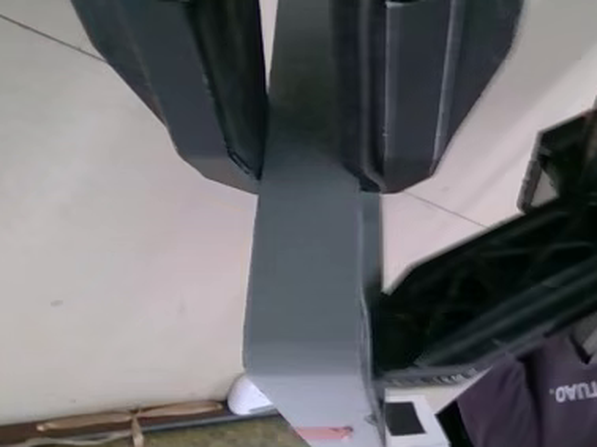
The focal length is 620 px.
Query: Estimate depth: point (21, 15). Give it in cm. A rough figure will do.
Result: About 23 cm
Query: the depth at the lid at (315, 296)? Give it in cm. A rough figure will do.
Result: About 8 cm
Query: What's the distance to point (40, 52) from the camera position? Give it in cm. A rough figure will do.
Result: About 25 cm
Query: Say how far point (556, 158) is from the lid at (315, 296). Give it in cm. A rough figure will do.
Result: About 9 cm
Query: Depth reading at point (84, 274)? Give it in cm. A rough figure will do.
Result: About 35 cm
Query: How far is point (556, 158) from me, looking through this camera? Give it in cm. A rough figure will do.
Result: About 15 cm
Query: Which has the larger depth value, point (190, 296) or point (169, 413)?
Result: Point (169, 413)
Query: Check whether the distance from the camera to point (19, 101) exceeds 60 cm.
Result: No
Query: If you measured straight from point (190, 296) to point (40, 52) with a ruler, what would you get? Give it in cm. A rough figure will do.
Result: About 19 cm
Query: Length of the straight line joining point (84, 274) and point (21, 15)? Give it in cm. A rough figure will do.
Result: About 16 cm
